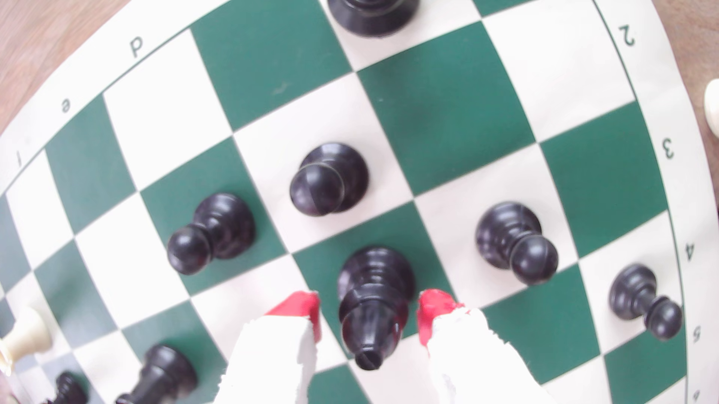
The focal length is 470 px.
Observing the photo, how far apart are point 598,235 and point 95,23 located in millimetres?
179

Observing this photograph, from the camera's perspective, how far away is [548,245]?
0.096 m

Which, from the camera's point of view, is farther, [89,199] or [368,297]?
[89,199]

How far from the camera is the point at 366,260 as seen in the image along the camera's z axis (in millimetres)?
120

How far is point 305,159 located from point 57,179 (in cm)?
9.7

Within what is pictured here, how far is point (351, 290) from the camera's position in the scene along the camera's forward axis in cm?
10.9

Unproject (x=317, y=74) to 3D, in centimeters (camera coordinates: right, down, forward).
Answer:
(-1.6, -3.7, 11.8)

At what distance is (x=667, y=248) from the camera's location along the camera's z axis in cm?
12.3

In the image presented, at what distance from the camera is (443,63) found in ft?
0.382

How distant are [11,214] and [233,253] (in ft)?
0.378

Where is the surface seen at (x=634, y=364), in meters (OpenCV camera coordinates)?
(0.092, 0.055, 0.132)

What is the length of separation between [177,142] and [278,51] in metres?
0.040

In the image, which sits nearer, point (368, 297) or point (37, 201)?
point (368, 297)

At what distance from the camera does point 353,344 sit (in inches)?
3.81

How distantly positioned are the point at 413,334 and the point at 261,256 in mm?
50

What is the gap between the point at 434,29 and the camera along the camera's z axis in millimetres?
115

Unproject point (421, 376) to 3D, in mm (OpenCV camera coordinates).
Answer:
(14, 51, 134)

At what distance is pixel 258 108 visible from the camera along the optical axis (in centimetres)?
12.1

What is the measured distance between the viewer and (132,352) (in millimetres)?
139

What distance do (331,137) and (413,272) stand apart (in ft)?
0.142
